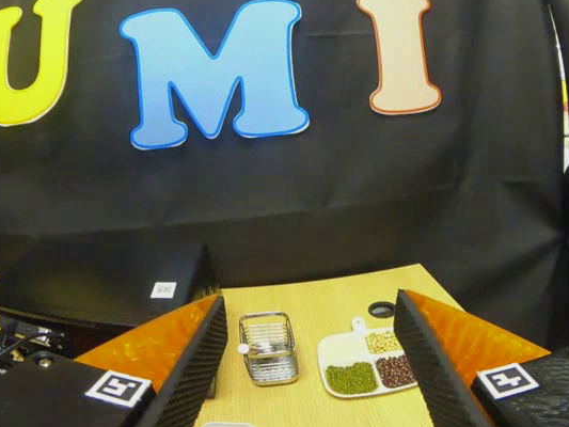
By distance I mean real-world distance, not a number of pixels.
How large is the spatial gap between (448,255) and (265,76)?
569mm

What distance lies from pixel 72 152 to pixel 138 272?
0.302 m

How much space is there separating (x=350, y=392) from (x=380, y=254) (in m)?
0.347

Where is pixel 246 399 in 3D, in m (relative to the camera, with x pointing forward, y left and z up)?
(0.411, 0.056, -0.301)

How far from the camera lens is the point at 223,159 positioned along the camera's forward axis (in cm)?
57.8

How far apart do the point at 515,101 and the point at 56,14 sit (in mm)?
973

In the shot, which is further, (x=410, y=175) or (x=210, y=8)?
(x=410, y=175)

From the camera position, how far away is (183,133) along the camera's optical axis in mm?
554

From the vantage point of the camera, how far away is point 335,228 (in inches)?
25.31

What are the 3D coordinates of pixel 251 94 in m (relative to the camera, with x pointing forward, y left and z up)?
(0.543, 0.058, 0.227)

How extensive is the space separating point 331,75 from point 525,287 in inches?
28.77

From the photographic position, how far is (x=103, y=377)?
7.7 centimetres

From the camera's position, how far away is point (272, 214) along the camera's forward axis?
0.620 m

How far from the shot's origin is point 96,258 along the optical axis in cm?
47.8

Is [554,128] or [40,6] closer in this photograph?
[40,6]

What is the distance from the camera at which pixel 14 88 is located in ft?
1.567

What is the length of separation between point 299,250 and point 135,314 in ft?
1.190

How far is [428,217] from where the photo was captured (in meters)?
0.657

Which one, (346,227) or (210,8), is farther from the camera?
(346,227)

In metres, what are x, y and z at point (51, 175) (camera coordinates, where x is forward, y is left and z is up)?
(0.547, 0.452, 0.060)

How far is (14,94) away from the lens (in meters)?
0.481
